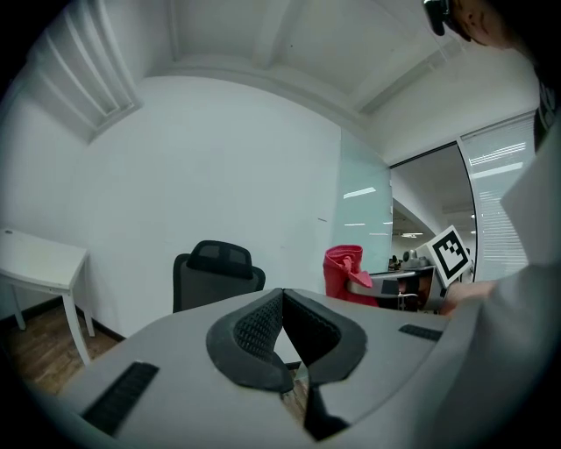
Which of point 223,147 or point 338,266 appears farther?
point 223,147

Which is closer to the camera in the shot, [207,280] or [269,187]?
[207,280]

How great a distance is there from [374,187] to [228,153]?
4.822 feet

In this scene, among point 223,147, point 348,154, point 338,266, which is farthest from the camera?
point 348,154

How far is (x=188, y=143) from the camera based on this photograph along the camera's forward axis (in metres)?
0.76

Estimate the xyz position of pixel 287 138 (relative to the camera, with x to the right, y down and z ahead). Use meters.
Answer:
(0.056, -0.738, 1.020)

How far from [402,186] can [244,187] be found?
8.003ft

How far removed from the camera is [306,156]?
1057mm

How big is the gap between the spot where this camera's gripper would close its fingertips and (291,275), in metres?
0.88

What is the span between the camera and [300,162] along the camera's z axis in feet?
3.38

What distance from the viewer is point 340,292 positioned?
0.17 meters

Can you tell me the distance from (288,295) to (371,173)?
1.67 metres

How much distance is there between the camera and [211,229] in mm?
786

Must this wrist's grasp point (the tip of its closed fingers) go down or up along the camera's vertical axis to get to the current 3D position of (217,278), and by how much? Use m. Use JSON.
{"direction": "down", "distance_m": 0.257}

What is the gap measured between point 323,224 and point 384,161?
1348 millimetres

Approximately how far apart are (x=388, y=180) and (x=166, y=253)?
2.30 m

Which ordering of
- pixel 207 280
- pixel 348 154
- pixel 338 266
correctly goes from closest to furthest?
pixel 338 266, pixel 207 280, pixel 348 154

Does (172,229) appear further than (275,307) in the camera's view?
Yes

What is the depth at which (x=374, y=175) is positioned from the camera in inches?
50.48

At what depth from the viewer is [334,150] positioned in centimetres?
117.2

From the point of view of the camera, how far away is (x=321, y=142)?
113.0 centimetres

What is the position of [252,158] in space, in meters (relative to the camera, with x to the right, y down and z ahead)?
(-0.212, -0.487, 0.912)

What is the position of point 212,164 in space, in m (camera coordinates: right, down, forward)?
(-0.480, -0.415, 0.817)

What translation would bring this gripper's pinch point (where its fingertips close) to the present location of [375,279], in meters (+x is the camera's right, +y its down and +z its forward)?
(0.123, 0.024, 0.043)

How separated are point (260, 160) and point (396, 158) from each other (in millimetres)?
1659

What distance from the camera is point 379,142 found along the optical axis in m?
1.50

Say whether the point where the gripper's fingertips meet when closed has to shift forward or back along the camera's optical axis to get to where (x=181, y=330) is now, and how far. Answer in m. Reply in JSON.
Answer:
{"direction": "back", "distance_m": 0.065}
